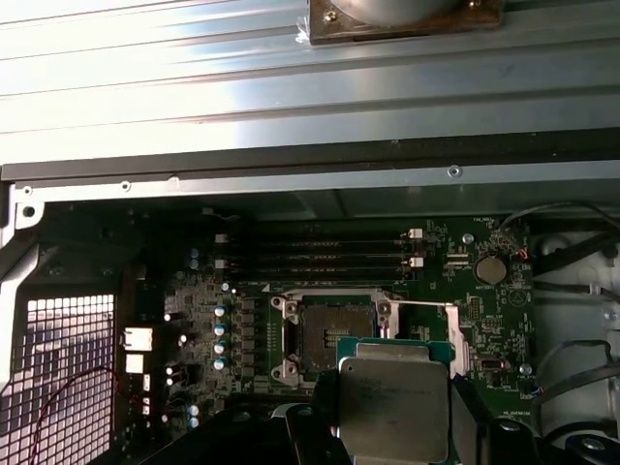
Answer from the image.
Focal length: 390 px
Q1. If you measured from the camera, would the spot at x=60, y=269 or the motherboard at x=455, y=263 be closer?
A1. the spot at x=60, y=269

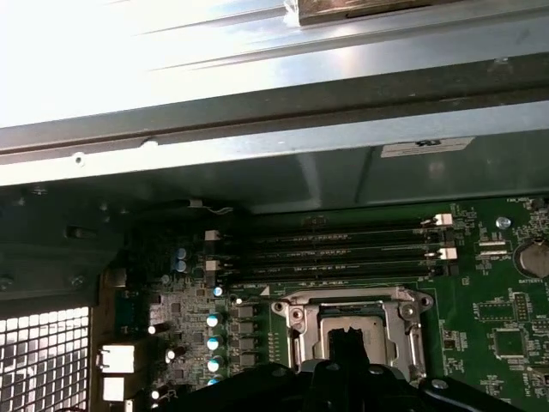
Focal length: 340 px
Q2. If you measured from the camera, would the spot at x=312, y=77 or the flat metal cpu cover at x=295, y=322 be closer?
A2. the flat metal cpu cover at x=295, y=322

